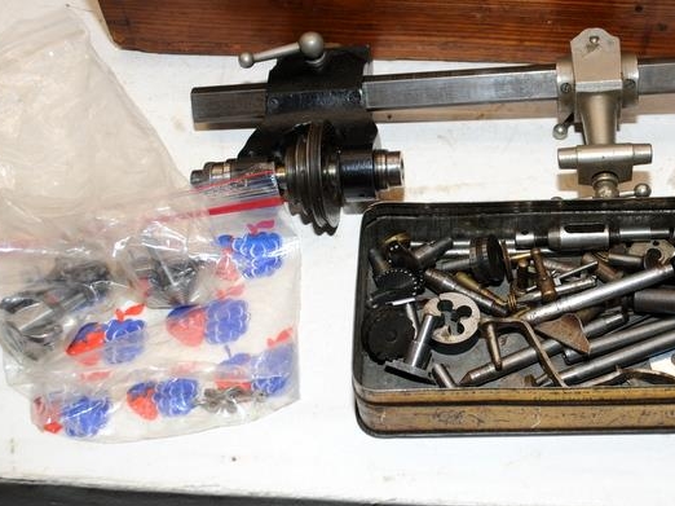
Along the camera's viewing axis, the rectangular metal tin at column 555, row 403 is 66.1 cm out.
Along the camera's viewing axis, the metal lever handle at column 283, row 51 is 76.5 cm out.
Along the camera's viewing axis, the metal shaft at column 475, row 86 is 75.8 cm out.
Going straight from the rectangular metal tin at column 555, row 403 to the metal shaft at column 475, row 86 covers 18.6 cm.
